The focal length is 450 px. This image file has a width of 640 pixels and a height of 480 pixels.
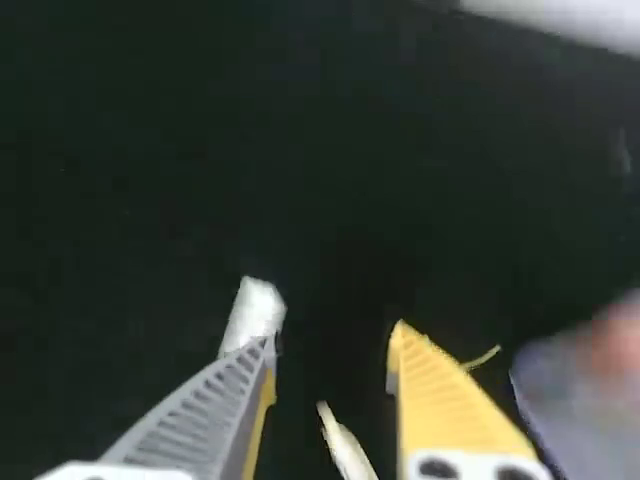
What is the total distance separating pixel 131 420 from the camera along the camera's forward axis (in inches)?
7.89

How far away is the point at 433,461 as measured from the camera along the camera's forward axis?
0.077 meters

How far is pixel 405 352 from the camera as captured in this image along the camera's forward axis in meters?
0.112

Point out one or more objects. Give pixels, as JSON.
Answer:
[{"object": "slim pale-yellow pen", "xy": [342, 451]}, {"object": "small white block eraser", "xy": [255, 307]}]

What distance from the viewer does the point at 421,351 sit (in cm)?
11.3

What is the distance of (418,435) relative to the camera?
0.268 ft

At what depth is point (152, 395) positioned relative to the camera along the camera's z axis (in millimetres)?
207

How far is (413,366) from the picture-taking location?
4.19 inches

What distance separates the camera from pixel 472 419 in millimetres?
85

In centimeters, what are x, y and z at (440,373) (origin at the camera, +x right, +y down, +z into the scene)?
(2.7, 3.0, 10.3)
